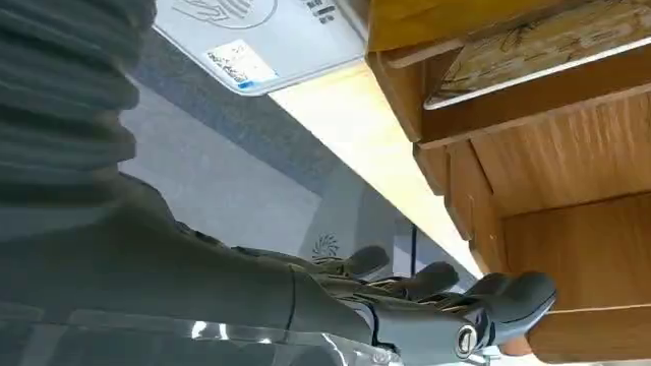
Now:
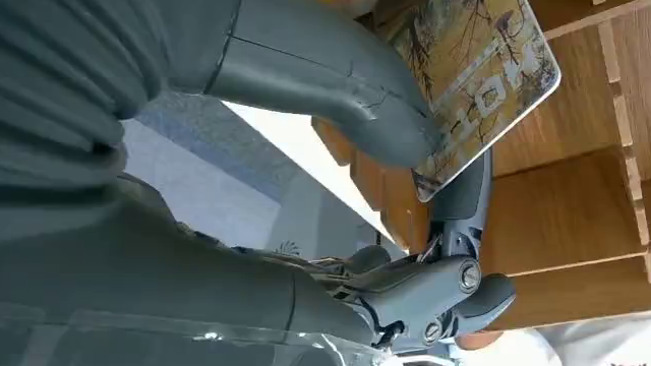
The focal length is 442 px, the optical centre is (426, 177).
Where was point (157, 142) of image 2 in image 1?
[204, 134]
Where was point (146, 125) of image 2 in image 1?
[195, 117]
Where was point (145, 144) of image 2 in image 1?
[193, 136]
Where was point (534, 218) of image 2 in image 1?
[621, 249]
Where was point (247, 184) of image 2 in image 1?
[288, 176]
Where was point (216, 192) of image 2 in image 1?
[258, 183]
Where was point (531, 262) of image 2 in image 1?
[619, 297]
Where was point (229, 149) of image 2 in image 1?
[272, 143]
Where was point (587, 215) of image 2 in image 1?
out of view
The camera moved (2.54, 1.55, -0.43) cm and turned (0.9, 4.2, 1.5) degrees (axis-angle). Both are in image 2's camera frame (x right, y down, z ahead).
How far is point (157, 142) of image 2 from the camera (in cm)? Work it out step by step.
Same point in image 1: (204, 134)
Lens distortion: small
Corrected for the turn = (204, 134) rotated by (-0.9, -4.2, -1.5) degrees = (161, 146)
Parallax in x = 161 - 157 = 4 px, too small to triangulate
Depth ~ 173.7 cm
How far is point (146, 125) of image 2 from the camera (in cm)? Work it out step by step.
Same point in image 1: (195, 117)
Lens distortion: small
Corrected for the turn = (195, 117) rotated by (-0.9, -4.2, -1.5) degrees = (151, 128)
Parallax in x = 151 - 146 = 5 px, too small to triangulate
Depth ~ 166.8 cm
